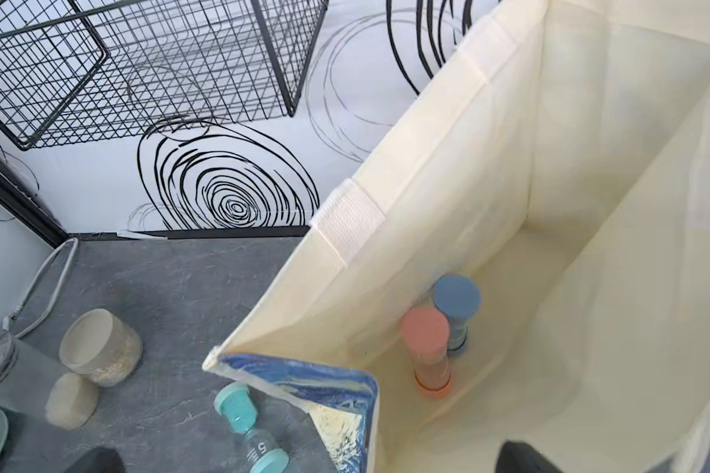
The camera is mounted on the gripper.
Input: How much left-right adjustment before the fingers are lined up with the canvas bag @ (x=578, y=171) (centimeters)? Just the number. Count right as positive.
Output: 25
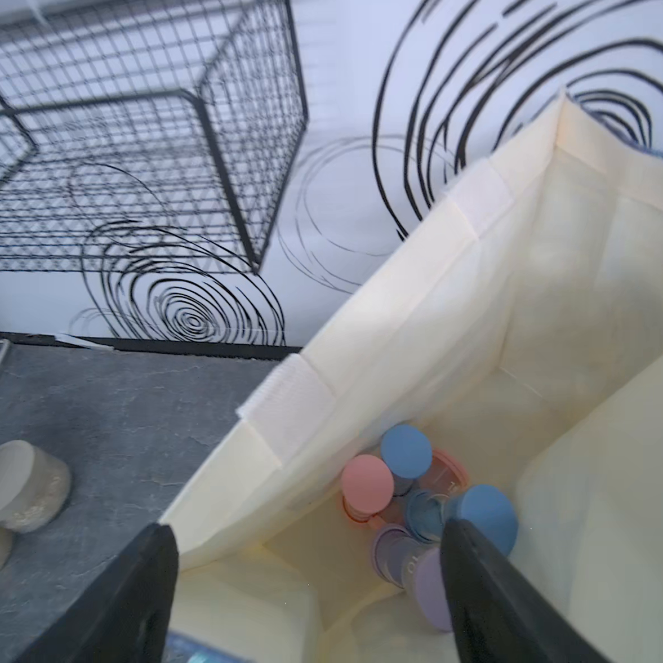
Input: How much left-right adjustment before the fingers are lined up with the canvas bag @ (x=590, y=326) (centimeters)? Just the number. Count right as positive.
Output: 23
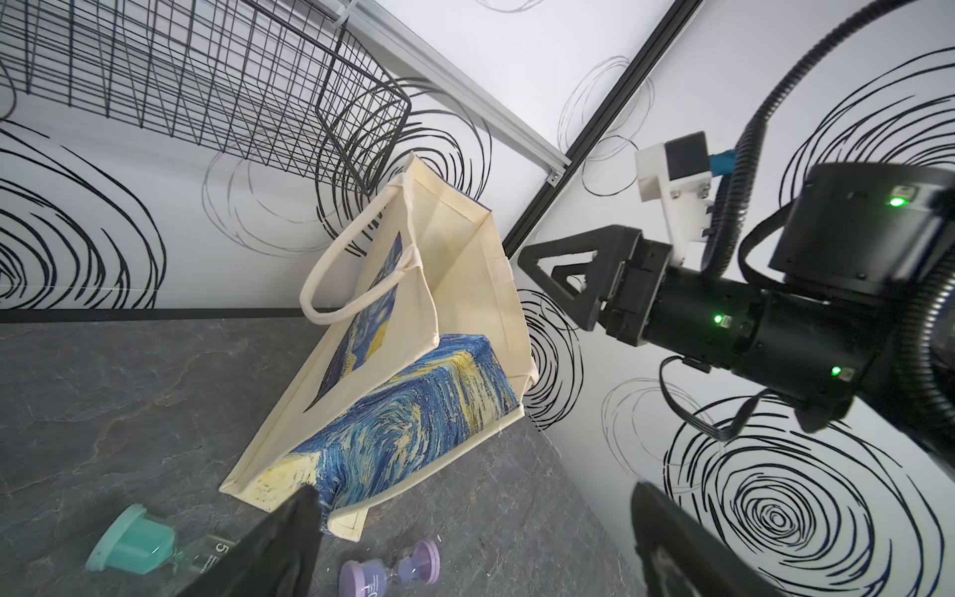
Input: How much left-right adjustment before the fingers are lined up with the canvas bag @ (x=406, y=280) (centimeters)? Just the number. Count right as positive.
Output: -6
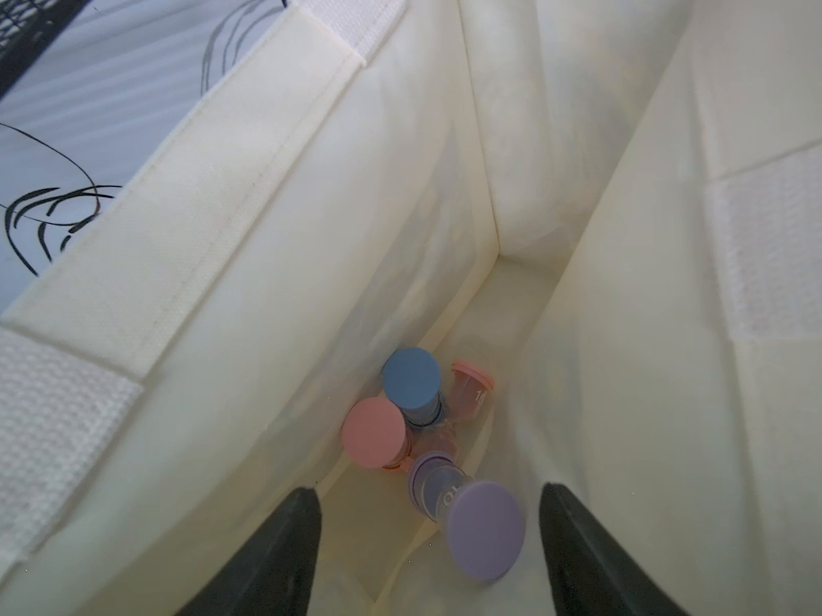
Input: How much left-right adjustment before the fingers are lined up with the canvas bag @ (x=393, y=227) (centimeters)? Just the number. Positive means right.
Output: -2
